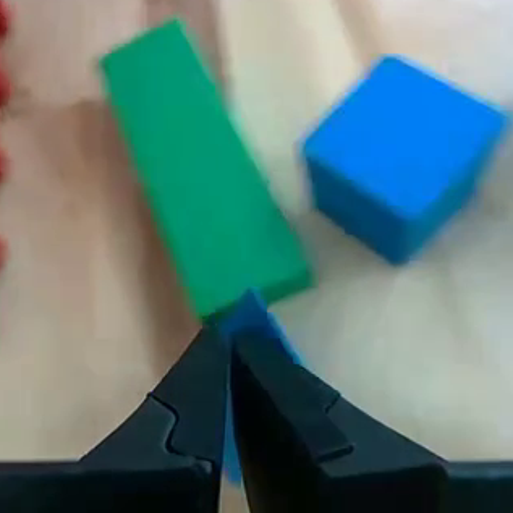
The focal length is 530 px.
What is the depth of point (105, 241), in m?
0.159
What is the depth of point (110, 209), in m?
0.163
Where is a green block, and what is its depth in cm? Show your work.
Pixel: (233, 243)
Opposite edges: (149, 198), (247, 149)
Apparent size = sqrt((247 - 149)^2 + (198 - 149)^2) = 110 px
Physical size: about 2.9 cm
Depth = focal length * physical size / apparent size = 530 * 2.9 / 110 = 14.0 cm
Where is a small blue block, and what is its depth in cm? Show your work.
Pixel: (400, 148)
Opposite edges: (339, 226), (455, 90)
Apparent size = sqrt((455 - 339)^2 + (226 - 90)^2) = 179 px
Physical size: about 4.0 cm
Depth = focal length * physical size / apparent size = 530 * 4.0 / 179 = 11.8 cm
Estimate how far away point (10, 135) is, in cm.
18.7
